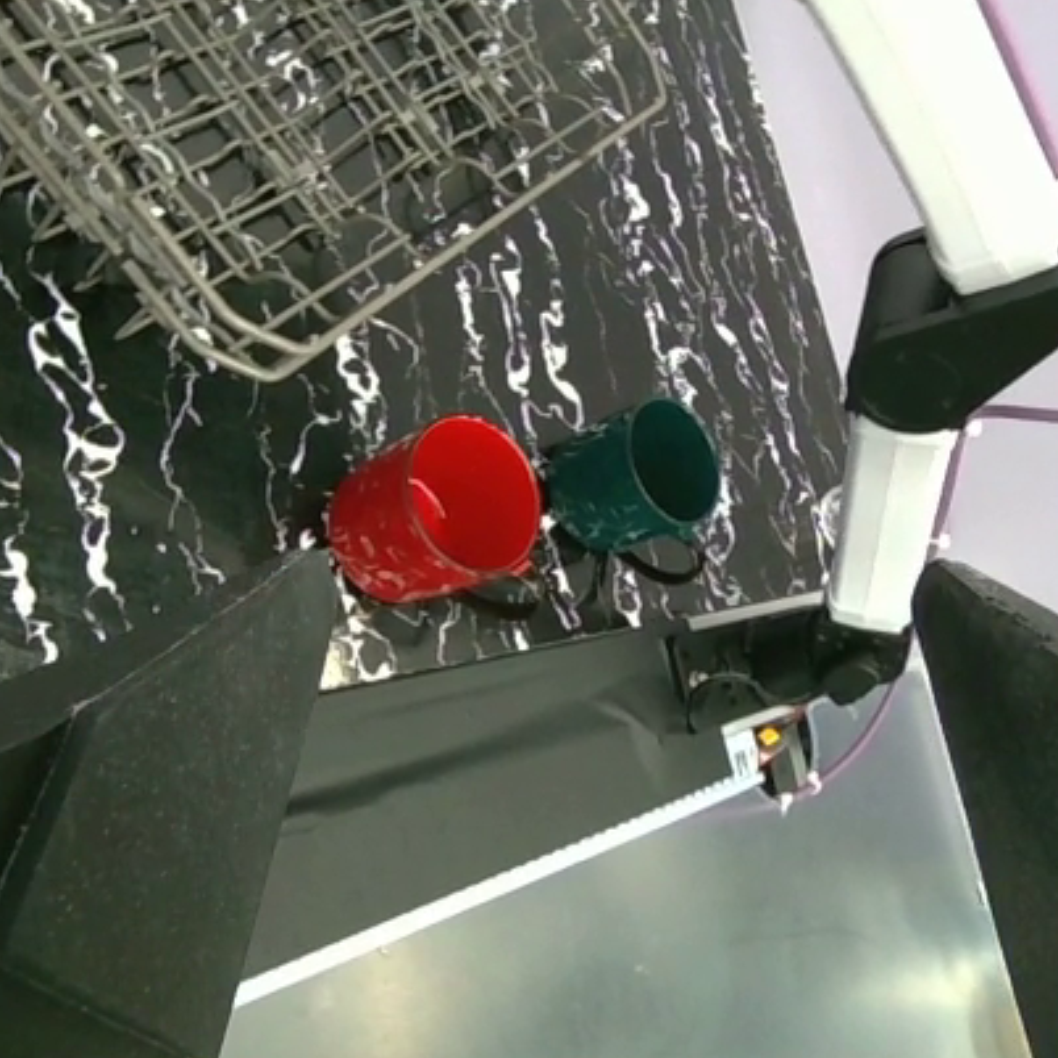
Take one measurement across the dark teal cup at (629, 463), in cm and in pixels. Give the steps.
Real size: about 8.6 cm
Endpoints: (621, 412), (643, 542)
Apparent size = sqrt((643 - 621)^2 + (542 - 412)^2) = 132 px
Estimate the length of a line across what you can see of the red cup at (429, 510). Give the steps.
Real size: about 11.5 cm
Endpoints: (331, 539), (536, 480)
Apparent size = sqrt((536 - 331)^2 + (539 - 480)^2) = 213 px
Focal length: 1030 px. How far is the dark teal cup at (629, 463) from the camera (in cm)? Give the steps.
Depth = focal length * real size / apparent size = 1030 * 8.6 / 132 = 67.1 cm
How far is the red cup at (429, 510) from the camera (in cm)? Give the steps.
Depth = focal length * real size / apparent size = 1030 * 11.5 / 213 = 55.6 cm
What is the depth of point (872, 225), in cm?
105.7
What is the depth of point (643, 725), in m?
0.690
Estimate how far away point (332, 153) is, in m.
0.642
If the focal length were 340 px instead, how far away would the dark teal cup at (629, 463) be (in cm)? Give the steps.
Depth = focal length * real size / apparent size = 340 * 8.6 / 132 = 22.2 cm
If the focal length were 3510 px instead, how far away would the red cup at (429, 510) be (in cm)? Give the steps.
Depth = focal length * real size / apparent size = 3510 * 11.5 / 213 = 189.5 cm
